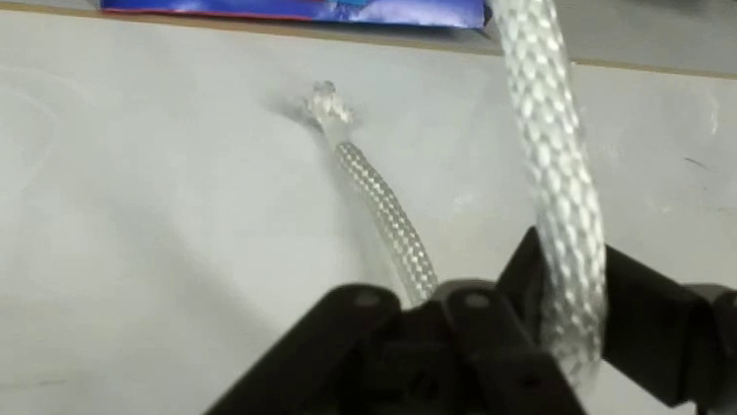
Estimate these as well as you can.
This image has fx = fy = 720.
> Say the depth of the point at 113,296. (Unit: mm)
About 262 mm.
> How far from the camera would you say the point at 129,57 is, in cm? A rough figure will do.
About 38 cm.
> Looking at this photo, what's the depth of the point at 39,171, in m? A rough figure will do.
About 0.30 m.
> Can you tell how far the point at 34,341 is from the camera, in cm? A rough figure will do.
About 24 cm.
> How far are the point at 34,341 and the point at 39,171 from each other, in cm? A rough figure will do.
About 9 cm.
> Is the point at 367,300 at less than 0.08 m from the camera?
No.
